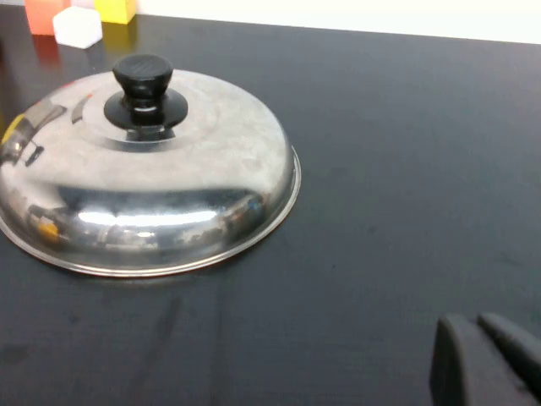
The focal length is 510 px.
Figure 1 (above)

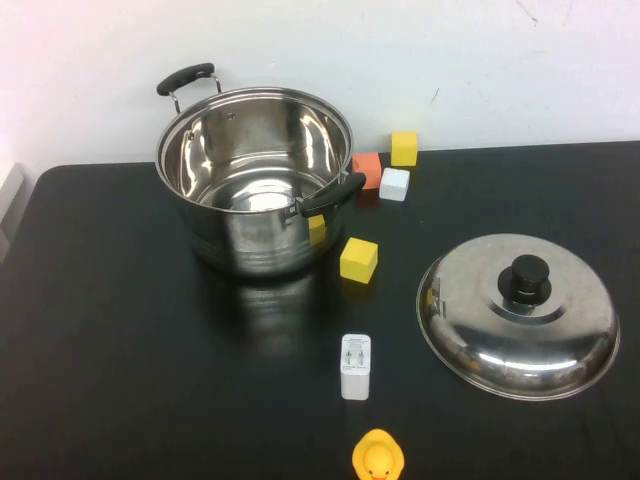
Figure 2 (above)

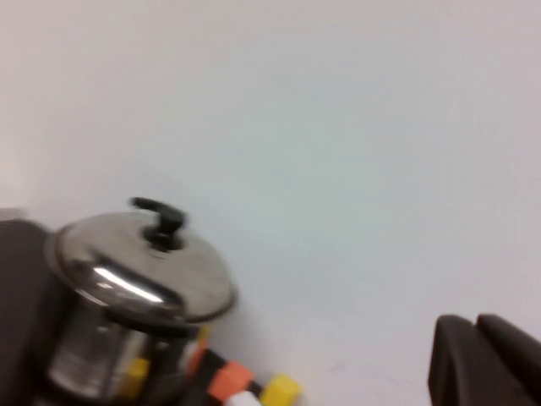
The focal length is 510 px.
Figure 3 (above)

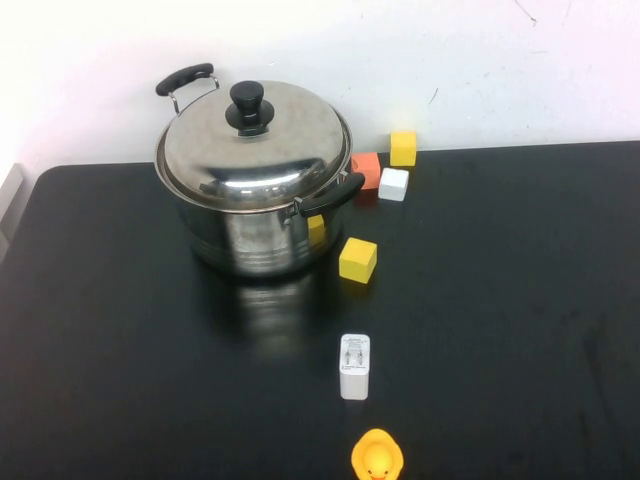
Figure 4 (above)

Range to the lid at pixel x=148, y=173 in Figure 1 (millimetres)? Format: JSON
{"result_mm": 293}
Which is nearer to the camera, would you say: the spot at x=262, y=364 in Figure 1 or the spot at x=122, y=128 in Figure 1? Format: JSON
{"result": "spot at x=262, y=364 in Figure 1"}
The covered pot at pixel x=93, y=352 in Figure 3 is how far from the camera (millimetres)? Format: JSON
{"result_mm": 473}
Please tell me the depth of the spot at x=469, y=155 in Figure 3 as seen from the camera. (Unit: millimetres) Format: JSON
{"result_mm": 504}
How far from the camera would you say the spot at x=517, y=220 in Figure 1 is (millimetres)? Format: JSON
{"result_mm": 354}
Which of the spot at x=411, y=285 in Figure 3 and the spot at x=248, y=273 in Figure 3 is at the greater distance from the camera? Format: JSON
{"result": "spot at x=248, y=273 in Figure 3"}
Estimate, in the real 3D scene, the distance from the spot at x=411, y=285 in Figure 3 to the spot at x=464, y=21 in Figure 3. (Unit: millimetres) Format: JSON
{"result_mm": 271}
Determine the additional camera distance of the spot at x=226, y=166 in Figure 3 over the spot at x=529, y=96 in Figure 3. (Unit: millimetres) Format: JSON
{"result_mm": 170}
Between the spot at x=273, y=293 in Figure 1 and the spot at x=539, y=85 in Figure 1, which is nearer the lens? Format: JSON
{"result": "spot at x=273, y=293 in Figure 1"}
